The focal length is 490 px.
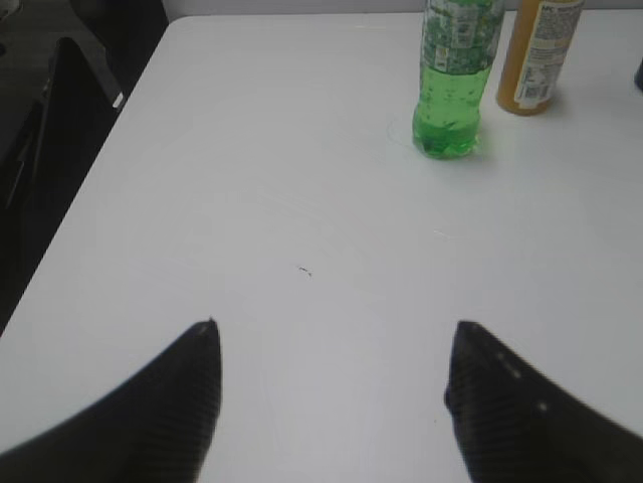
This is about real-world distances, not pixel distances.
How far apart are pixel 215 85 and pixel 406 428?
428mm

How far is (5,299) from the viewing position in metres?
0.487

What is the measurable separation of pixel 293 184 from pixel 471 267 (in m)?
0.178

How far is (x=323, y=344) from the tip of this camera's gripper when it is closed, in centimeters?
24.8

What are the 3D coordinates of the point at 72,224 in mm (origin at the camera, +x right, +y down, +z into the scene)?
(-230, -2, 454)

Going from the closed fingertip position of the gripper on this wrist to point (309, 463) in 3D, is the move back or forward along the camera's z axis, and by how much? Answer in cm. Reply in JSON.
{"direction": "forward", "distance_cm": 19.3}

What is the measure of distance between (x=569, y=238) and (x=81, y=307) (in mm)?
397

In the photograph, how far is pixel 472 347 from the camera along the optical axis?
0.105m

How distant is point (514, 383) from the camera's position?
0.090 m

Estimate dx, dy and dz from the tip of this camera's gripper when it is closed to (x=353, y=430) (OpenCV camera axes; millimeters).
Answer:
(17, 100, 204)

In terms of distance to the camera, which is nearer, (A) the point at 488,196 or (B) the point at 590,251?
(B) the point at 590,251

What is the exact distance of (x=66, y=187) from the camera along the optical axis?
2.053 ft

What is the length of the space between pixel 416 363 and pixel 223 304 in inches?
6.08

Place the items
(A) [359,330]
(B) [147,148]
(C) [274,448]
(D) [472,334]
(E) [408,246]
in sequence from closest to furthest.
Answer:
(D) [472,334] < (C) [274,448] < (A) [359,330] < (E) [408,246] < (B) [147,148]

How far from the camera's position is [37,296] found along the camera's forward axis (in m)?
0.408

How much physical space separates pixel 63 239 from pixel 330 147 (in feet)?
0.854

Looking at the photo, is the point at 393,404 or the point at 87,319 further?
the point at 87,319

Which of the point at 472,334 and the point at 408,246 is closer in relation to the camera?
the point at 472,334

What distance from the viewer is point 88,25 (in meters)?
0.884

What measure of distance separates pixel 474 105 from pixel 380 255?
155mm

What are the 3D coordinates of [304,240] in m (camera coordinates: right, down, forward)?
(-0.017, 0.012, 0.423)

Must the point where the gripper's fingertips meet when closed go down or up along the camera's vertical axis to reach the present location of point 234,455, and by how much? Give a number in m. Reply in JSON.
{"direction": "down", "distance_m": 0.114}

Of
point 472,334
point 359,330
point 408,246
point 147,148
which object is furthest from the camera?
point 147,148

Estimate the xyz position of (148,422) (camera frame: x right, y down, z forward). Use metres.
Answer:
(-0.027, 0.030, 0.075)

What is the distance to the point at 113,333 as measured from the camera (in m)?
0.381

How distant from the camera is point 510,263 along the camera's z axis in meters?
0.395

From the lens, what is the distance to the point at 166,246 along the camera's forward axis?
431 millimetres
